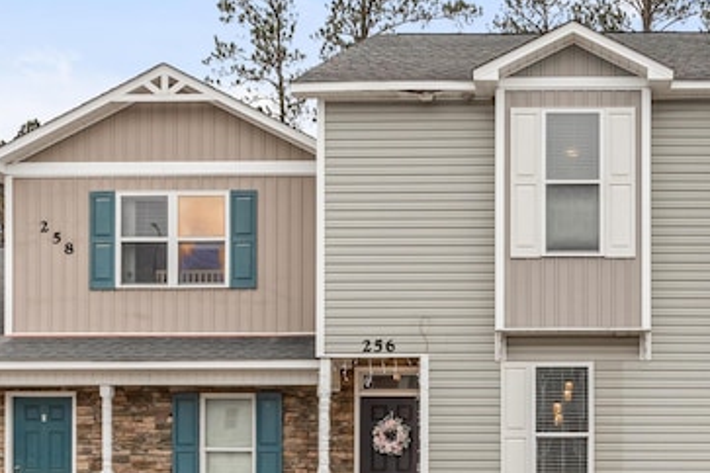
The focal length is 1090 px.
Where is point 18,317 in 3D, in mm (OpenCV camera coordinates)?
(-4722, 1161, 15941)

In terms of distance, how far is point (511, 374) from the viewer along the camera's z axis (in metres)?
13.5

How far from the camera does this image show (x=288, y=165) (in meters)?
15.5

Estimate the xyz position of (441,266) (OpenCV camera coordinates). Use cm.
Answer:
(108, 38, 1372)

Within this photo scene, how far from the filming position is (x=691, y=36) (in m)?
16.0

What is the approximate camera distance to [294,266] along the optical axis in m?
15.4

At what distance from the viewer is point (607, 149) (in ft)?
43.5

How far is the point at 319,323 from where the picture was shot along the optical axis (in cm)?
1387

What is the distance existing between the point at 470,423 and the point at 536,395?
0.90 metres

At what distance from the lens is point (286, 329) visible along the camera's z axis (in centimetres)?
1535

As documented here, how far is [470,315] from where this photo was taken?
44.6 ft

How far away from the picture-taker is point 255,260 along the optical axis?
15463 millimetres

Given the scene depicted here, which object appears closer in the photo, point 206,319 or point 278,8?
point 206,319

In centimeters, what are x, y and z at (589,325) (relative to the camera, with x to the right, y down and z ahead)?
(285, 108, 1309)

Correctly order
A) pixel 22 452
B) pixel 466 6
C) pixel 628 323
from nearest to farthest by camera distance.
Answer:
1. pixel 628 323
2. pixel 22 452
3. pixel 466 6

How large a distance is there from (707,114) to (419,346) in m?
4.64

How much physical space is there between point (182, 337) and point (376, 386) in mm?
2823

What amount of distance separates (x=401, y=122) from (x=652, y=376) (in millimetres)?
4476

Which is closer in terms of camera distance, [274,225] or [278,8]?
[274,225]

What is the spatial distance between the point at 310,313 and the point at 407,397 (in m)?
1.83

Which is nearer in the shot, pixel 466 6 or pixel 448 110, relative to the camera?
pixel 448 110

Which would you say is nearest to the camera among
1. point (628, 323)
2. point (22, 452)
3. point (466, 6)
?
point (628, 323)

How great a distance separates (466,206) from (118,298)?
5272 millimetres
